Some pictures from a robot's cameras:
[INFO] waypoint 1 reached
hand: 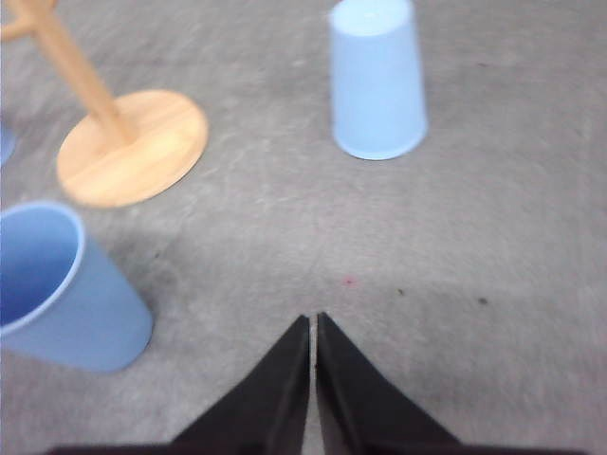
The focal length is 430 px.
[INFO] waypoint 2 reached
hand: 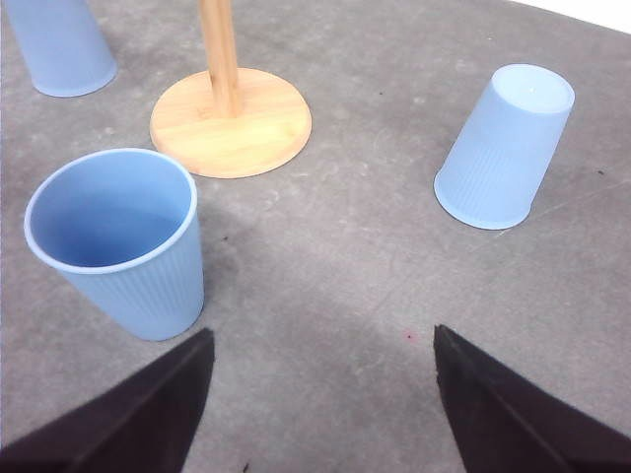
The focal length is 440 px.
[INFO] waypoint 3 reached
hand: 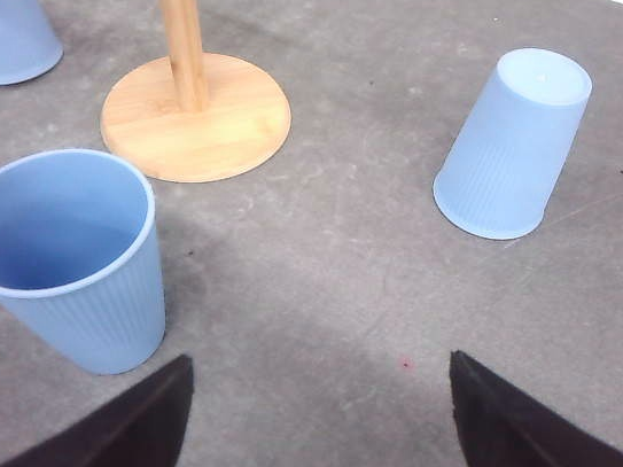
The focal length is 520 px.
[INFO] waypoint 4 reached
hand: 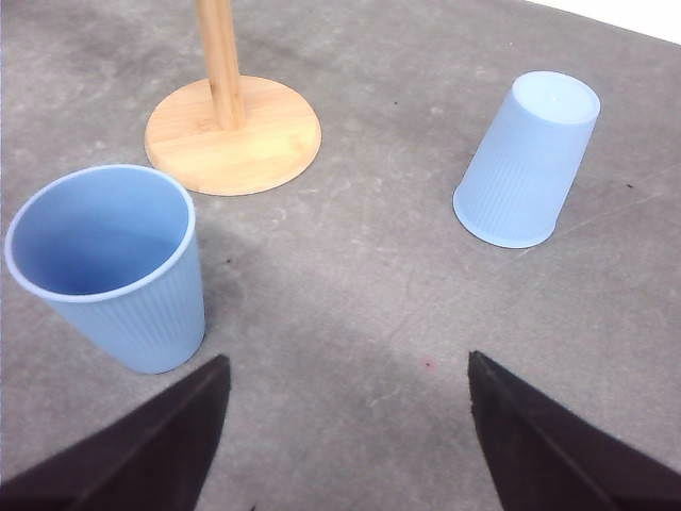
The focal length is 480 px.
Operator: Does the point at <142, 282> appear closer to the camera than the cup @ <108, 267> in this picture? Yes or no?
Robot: Yes.
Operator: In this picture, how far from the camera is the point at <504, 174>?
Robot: 33.5 centimeters.
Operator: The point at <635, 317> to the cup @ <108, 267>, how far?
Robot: 35.2 centimeters.
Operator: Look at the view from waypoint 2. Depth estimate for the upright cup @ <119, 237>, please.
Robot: 28.9 centimeters.
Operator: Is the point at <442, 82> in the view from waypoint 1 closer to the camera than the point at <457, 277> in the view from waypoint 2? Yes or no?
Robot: No.
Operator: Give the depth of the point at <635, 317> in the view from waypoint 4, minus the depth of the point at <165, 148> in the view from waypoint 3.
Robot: -5.5 centimeters.
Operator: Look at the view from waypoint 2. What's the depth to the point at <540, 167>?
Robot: 33.2 centimeters.
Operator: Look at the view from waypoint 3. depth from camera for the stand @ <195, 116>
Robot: 41.7 centimeters.
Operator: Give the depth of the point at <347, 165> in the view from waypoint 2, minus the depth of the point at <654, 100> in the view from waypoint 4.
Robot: -9.7 centimeters.
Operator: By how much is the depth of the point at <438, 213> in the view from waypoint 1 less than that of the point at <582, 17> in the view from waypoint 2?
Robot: 26.4 centimeters.
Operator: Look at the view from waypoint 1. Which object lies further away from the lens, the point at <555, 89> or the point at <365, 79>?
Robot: The point at <555, 89>.
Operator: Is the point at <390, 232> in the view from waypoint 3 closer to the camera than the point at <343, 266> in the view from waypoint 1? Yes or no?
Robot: No.
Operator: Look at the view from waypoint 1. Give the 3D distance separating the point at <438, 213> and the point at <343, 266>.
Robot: 8.4 centimeters.
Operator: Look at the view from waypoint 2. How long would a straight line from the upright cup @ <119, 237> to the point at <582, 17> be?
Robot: 63.4 centimeters.
